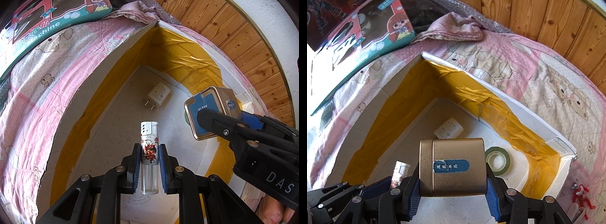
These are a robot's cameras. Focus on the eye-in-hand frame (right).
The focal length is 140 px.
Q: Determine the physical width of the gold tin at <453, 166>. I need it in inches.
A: Roughly 2.0 inches.
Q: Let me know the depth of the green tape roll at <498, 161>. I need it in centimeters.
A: Roughly 22.0 centimeters.
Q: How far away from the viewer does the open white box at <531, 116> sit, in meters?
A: Roughly 0.119 meters.
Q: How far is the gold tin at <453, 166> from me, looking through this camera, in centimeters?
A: Roughly 9.9 centimeters.
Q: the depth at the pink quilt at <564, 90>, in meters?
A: Roughly 0.239 meters.
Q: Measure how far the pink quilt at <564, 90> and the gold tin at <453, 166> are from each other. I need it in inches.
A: Roughly 13.1 inches.
